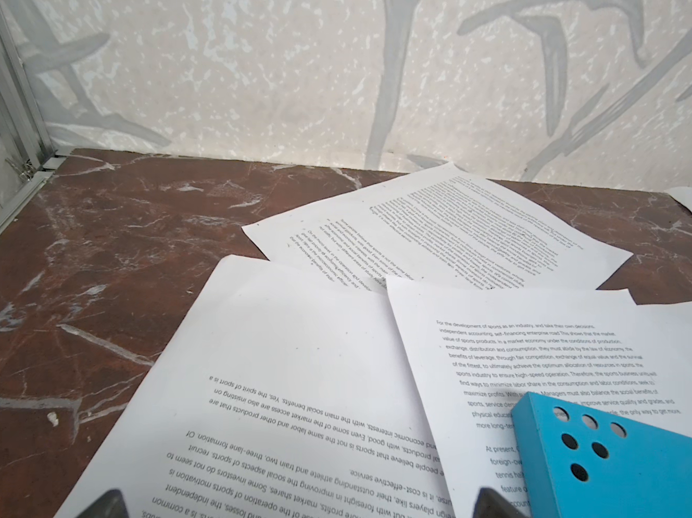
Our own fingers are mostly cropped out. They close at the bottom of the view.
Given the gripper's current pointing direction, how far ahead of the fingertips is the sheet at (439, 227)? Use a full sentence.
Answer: Depth-wise, along the approach, the sheet at (439, 227) lies in front of the fingers by 26.5 cm.
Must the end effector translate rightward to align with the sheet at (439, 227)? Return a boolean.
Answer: true
